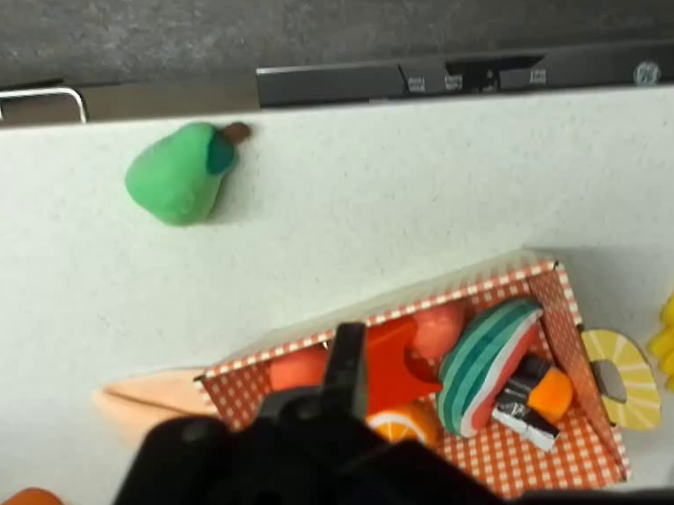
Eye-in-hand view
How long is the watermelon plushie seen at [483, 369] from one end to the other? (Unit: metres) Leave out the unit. 0.123
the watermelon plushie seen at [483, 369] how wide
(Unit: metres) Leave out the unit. 0.047
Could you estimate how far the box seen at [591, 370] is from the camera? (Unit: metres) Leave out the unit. 0.439
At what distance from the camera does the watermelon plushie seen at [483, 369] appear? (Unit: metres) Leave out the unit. 0.485
